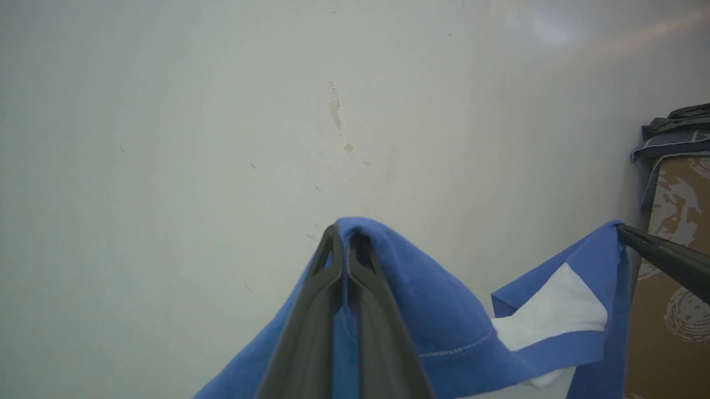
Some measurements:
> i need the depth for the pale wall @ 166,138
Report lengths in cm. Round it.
43 cm
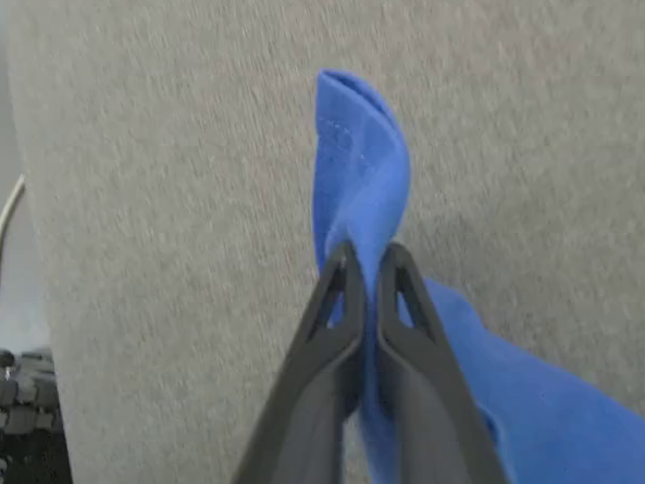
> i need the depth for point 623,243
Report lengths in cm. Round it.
17 cm
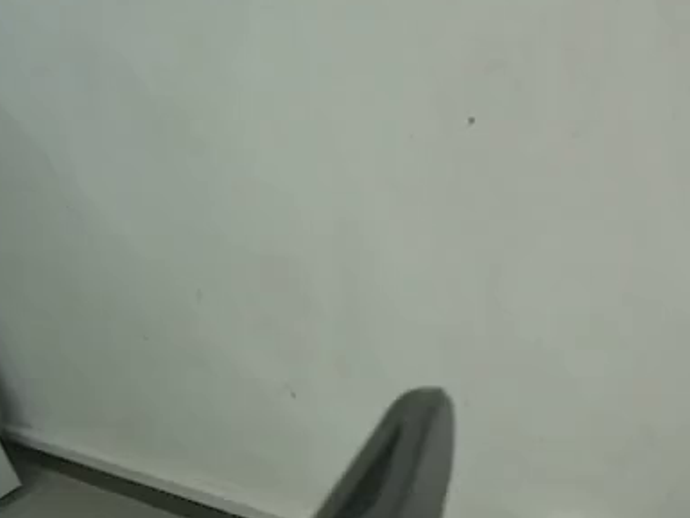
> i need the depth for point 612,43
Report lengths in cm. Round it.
56 cm
